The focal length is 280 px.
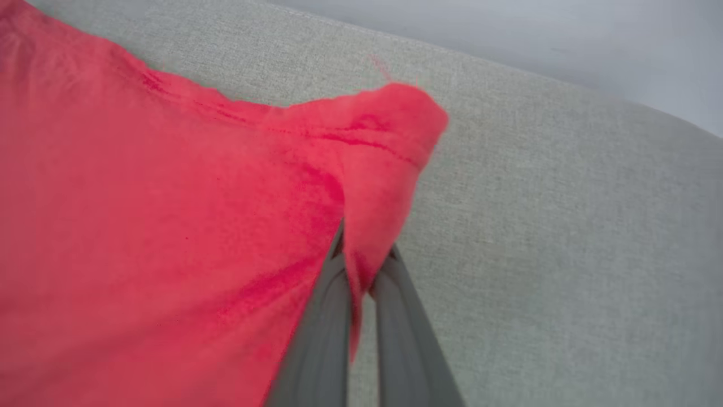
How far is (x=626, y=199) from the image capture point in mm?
207

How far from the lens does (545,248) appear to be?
19.0cm

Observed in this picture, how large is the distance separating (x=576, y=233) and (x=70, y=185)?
0.349m

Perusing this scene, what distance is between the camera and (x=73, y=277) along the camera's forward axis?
156 mm

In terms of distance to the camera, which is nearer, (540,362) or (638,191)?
(540,362)

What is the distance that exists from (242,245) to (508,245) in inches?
6.97

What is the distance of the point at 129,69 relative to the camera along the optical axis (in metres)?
0.194

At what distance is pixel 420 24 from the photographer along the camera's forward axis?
33.1 centimetres

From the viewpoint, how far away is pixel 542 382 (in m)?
0.175

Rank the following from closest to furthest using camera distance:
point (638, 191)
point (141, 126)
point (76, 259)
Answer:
point (76, 259)
point (141, 126)
point (638, 191)

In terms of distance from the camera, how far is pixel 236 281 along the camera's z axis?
16.6 centimetres

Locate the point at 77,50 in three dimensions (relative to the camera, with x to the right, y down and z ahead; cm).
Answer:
(-21.1, -11.2, 19.2)

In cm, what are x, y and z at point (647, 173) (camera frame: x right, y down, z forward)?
(23.6, -2.1, 21.5)

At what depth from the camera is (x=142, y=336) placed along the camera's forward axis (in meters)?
0.151

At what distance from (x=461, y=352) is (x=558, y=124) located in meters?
0.187

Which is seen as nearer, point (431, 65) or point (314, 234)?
point (314, 234)

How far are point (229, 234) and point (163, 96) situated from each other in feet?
0.375

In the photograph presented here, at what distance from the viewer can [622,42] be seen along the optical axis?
28.9 centimetres

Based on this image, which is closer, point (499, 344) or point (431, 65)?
point (499, 344)

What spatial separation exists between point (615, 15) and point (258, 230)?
394 millimetres

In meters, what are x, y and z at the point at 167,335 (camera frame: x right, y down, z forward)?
(-0.110, 0.077, 0.152)

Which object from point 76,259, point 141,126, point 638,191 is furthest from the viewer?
point 638,191

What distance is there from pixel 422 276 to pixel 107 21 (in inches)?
12.41
